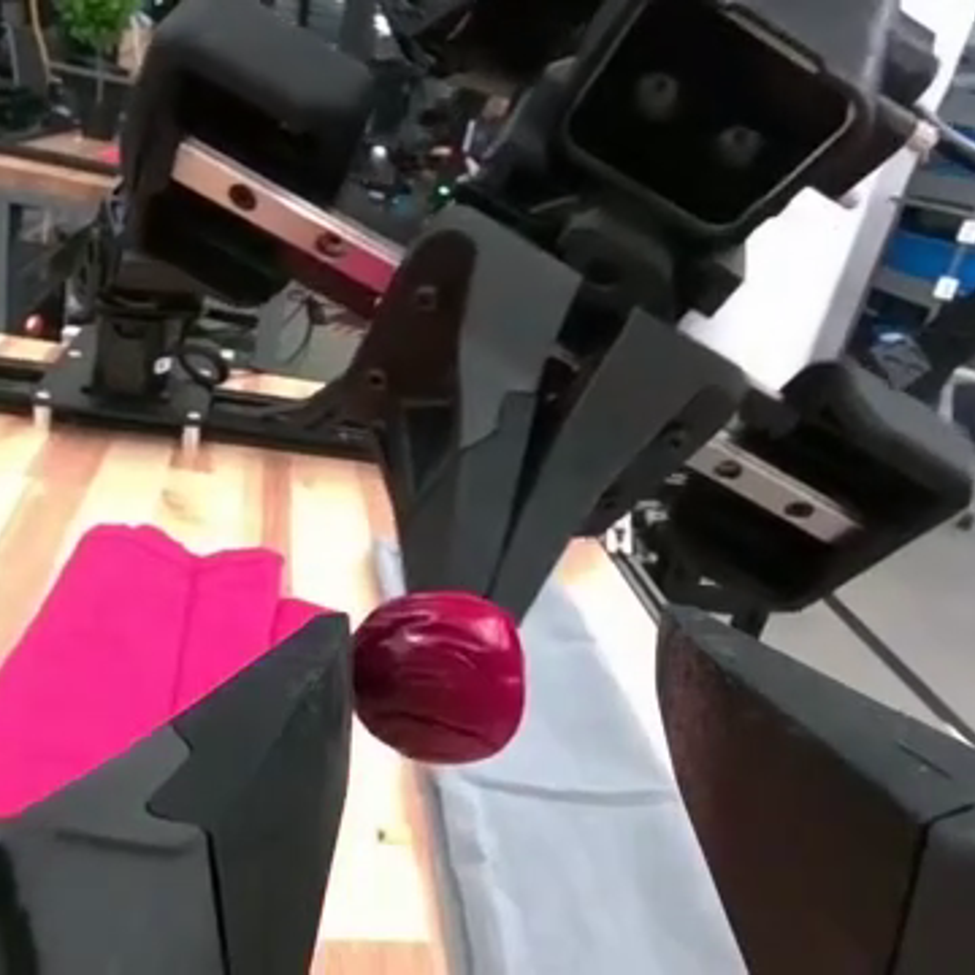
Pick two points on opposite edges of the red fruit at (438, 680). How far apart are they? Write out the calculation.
Actual size ≈ 2.2 cm
Opposite edges: (438, 591), (438, 762)
Size in the image = 762 - 591 = 171 px
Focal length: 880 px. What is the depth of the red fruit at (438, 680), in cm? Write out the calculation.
Depth = focal length × actual size / size in the image = 880 × 2.2 / 171 = 11.3 cm
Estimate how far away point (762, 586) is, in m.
0.220
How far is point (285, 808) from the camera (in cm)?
7.3
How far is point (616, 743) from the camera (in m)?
0.434
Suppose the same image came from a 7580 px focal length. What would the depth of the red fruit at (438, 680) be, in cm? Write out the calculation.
Depth = focal length × actual size / size in the image = 7580 × 2.2 / 171 = 97.5 cm
